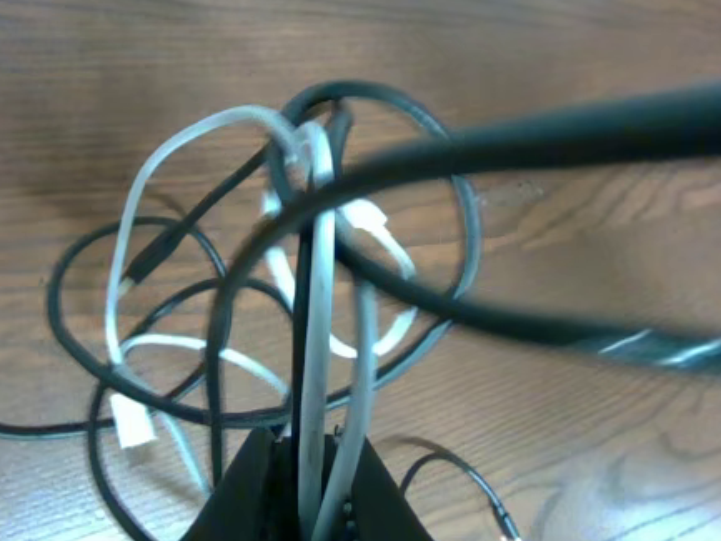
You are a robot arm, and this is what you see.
- How far from the camera would you say the surface at x=616, y=64 is?
A. 194.1 centimetres B. 103.2 centimetres C. 54.9 centimetres
- C. 54.9 centimetres
- Which is closer to the camera if you compare the surface at x=710, y=178 and the surface at x=80, y=137?
A. the surface at x=80, y=137 B. the surface at x=710, y=178
- A. the surface at x=80, y=137
- Tell me the distance from the camera to the surface at x=498, y=435.
A. 39.6 centimetres B. 27.5 centimetres
- A. 39.6 centimetres
- Say the depth of the surface at x=44, y=303.
A. 12.8 centimetres B. 6.3 centimetres C. 26.3 centimetres D. 3.1 centimetres
- C. 26.3 centimetres
- Find which of the surface at x=610, y=39 and the surface at x=223, y=208 lies farther from the camera.
A. the surface at x=223, y=208 B. the surface at x=610, y=39
- B. the surface at x=610, y=39
